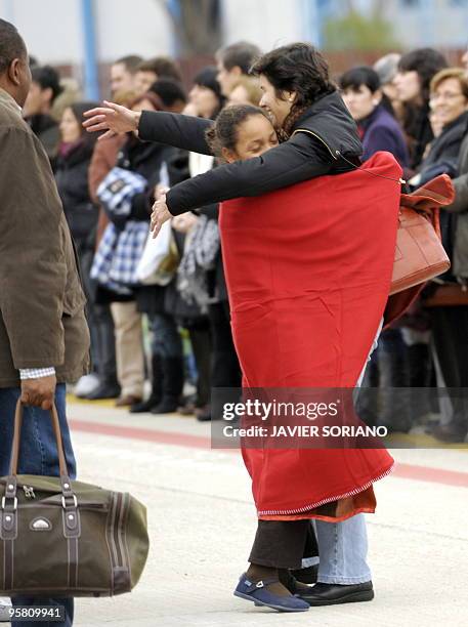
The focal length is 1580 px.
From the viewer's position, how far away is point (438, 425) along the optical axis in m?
9.41

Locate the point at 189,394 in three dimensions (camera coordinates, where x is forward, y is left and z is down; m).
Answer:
(11.28, 0.31, 0.58)

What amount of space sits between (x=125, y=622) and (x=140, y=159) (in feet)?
19.3

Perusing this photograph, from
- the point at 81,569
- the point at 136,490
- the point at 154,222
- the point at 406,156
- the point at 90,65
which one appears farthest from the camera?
the point at 90,65

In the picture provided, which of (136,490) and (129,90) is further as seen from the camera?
(129,90)

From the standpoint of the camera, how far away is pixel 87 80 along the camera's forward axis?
23719mm

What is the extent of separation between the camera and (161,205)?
17.5ft

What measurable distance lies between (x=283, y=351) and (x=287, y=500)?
507 millimetres

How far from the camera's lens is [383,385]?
980 cm

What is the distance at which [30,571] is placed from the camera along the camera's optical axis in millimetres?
4367

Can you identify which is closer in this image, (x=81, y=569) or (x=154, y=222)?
(x=81, y=569)

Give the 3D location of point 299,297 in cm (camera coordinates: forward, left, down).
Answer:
(544, -23, -5)

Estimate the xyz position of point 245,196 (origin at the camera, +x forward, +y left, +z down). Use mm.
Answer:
(5324, -38, -396)

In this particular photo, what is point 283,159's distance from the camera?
530 cm

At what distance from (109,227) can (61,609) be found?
21.5ft

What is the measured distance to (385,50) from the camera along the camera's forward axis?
72.7 feet

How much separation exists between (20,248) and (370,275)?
1.40m

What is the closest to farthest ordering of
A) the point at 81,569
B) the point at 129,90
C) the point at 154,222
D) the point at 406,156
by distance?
the point at 81,569 → the point at 154,222 → the point at 406,156 → the point at 129,90

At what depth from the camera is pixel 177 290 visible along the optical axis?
34.2 ft

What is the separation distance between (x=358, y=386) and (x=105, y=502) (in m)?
1.38

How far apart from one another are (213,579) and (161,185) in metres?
4.85

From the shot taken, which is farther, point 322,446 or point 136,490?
point 136,490

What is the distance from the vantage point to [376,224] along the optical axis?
18.0 feet
